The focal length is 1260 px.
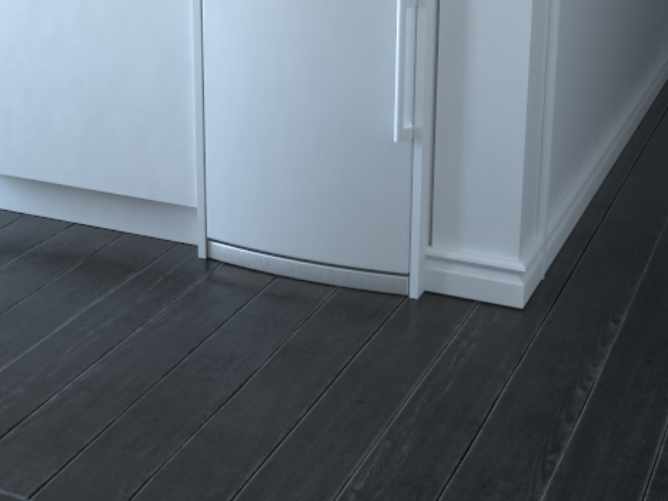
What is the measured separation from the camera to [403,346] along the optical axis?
2982mm

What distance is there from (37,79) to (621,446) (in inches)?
72.3

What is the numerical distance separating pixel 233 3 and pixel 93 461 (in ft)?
3.95

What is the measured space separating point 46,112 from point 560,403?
1625mm

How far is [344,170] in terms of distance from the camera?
3.14 metres

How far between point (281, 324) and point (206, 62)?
2.31 feet

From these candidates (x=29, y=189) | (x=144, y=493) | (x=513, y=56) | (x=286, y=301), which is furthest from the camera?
(x=29, y=189)

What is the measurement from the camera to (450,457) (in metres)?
2.56

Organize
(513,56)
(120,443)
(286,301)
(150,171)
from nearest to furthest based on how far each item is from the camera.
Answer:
(120,443), (513,56), (286,301), (150,171)

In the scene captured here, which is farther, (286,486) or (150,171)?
(150,171)

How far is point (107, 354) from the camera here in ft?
9.56

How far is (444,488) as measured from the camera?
247cm

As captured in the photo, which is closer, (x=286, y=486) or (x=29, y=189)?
(x=286, y=486)

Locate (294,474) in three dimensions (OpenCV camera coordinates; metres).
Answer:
(-0.08, 0.43, 2.49)

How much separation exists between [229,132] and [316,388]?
787 mm

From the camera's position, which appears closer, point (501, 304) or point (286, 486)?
point (286, 486)

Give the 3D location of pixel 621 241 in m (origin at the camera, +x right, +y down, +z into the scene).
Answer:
(0.80, -0.03, 3.58)

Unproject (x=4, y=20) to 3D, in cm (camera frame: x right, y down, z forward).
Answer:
(-92, -64, 341)

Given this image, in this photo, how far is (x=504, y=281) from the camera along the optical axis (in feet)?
10.4

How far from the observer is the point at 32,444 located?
2563mm

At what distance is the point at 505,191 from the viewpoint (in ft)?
10.2

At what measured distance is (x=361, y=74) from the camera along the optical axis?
119 inches

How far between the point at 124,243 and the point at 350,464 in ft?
4.08
